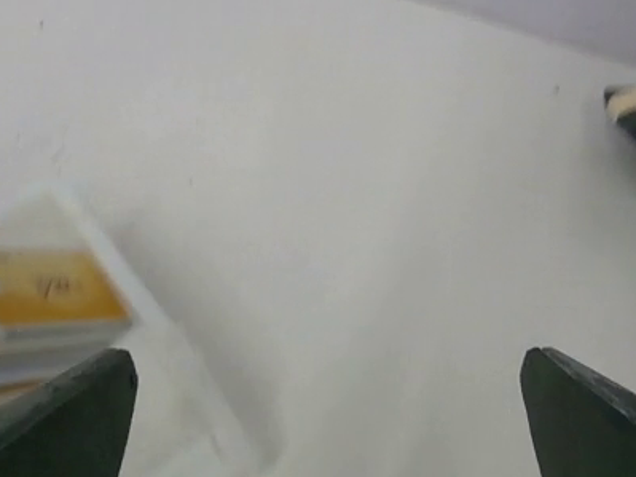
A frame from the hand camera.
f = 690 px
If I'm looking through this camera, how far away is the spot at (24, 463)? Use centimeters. 9.6
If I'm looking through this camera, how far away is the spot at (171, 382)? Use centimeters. 38.8
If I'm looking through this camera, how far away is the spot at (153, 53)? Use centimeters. 51.6
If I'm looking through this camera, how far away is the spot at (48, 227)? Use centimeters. 39.7
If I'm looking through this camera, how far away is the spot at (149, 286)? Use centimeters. 42.1
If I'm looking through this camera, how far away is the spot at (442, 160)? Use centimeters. 47.2
